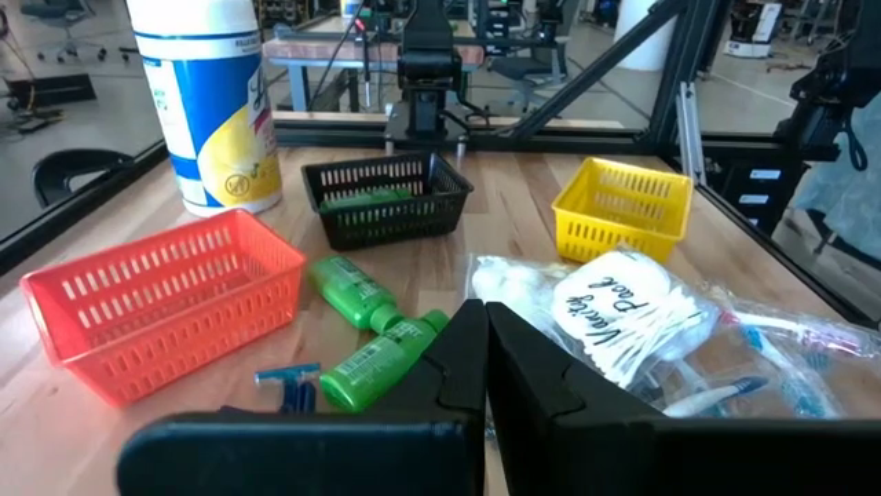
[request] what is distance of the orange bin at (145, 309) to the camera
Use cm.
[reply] Roughly 35.4 cm from the viewpoint.
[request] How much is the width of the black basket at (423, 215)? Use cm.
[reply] Best guess: 15.1 cm.
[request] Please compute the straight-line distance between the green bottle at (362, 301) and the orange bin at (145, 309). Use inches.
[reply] Around 7.0 in, point to point.
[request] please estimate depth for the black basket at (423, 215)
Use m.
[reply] 0.449 m, roughly.
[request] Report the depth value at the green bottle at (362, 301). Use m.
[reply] Its depth is about 0.341 m.
